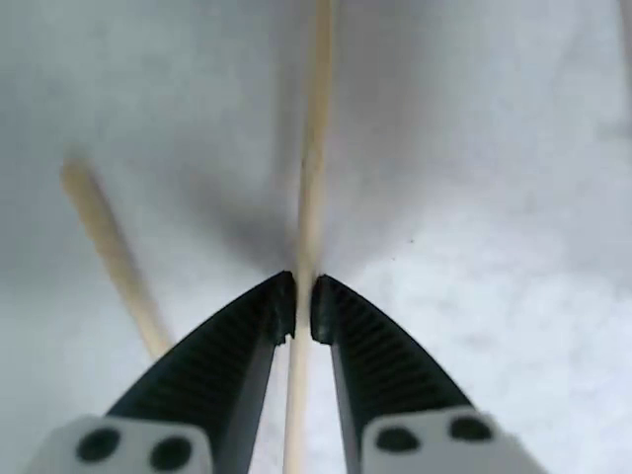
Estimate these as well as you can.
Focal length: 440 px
The held chopstick at x=314, y=148 is how far from the camera? -> 13.1 cm.
What's the camera depth reading for the spot at x=524, y=353? -> 15.7 cm.
More than 10 cm between the camera and the spot at x=85, y=373? Return a boolean. -> True
